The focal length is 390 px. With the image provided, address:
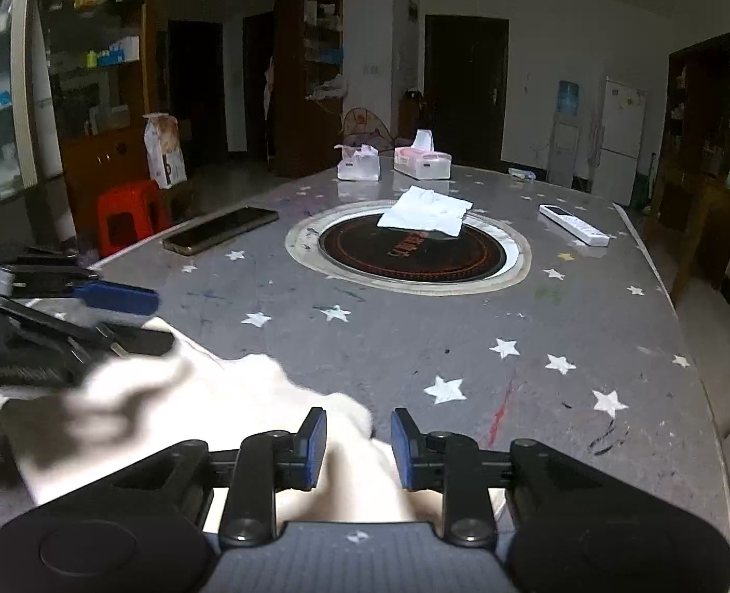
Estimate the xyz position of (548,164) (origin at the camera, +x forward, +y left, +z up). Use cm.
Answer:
(409.6, -220.5, 162.7)

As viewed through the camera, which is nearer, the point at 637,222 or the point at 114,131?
the point at 114,131

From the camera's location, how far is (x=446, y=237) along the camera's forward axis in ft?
1.666

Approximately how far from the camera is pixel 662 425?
20.6 cm

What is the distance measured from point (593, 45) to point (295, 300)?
4.941 m

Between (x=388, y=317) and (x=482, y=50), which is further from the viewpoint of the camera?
(x=482, y=50)

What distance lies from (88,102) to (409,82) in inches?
140.31

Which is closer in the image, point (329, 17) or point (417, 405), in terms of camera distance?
point (417, 405)

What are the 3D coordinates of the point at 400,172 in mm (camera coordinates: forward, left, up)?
(853, -82, 286)

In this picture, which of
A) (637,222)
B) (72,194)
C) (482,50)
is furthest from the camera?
(482,50)

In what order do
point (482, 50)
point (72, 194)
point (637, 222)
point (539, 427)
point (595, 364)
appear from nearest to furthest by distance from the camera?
point (539, 427) < point (595, 364) < point (72, 194) < point (637, 222) < point (482, 50)

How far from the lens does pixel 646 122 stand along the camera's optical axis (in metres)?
3.186

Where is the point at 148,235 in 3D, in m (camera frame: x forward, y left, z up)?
(1.724, 1.097, 0.325)

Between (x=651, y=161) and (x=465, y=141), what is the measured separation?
2.342m

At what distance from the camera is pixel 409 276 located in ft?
1.310

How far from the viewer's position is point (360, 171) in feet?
2.503

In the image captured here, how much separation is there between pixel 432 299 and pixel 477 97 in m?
4.717

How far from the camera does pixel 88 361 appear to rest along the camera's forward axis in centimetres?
14.4

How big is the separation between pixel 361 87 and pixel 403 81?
1.722 ft

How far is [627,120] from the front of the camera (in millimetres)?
3144

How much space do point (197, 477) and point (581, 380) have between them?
0.271m

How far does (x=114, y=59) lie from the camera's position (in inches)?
63.88

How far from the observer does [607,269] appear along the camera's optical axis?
17.11 inches
